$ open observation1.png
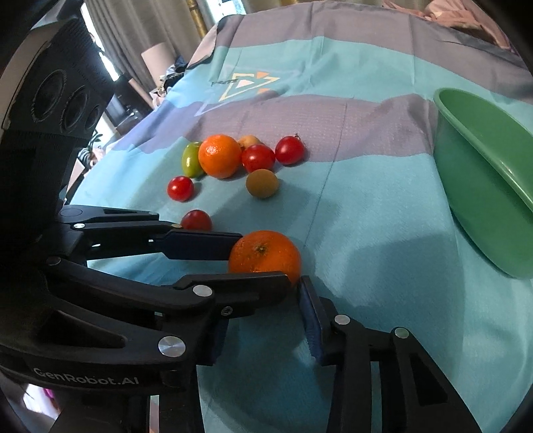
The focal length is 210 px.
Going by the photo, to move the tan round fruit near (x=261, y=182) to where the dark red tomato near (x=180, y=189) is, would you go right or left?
left
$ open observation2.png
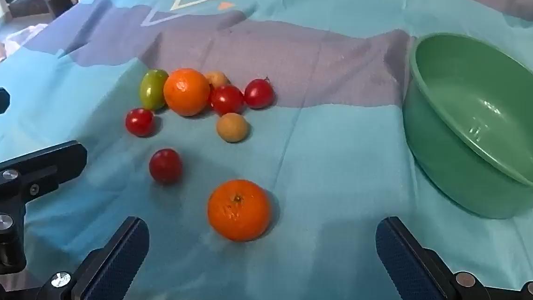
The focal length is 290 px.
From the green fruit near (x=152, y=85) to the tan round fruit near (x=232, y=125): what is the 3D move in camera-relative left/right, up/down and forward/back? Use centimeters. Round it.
right: 8 cm / down: 4 cm / back: 2 cm
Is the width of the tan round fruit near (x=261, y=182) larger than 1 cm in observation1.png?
yes
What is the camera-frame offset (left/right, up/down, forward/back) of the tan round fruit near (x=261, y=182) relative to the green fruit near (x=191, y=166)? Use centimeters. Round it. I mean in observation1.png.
right: 8 cm / down: 3 cm / back: 4 cm
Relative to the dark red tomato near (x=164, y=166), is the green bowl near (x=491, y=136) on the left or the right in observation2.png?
right
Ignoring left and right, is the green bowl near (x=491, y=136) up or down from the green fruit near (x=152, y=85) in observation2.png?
down
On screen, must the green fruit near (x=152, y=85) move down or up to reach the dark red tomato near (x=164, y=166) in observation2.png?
down
